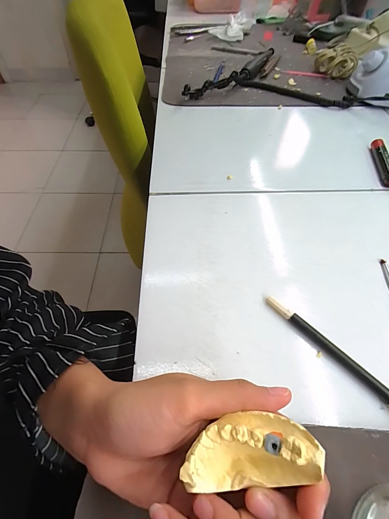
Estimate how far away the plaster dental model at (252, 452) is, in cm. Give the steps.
Endpoints: (179, 470), (325, 456)
True span ≈ 7.1 cm
Apparent span = √((325 − 179)² + (470 − 456)²) = 147 px
Focal length ≈ 260 px
Distance from the camera = focal length × true span ÷ apparent span = 260 × 7.1 ÷ 147 = 12.6 cm
